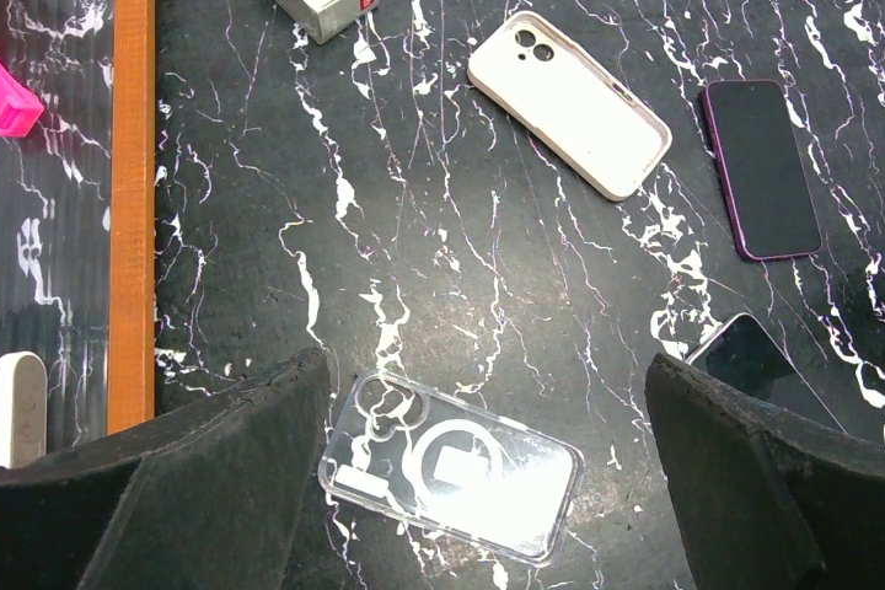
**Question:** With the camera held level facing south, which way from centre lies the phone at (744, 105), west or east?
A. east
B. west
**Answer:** B

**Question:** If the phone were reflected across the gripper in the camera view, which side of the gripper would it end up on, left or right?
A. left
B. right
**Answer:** A

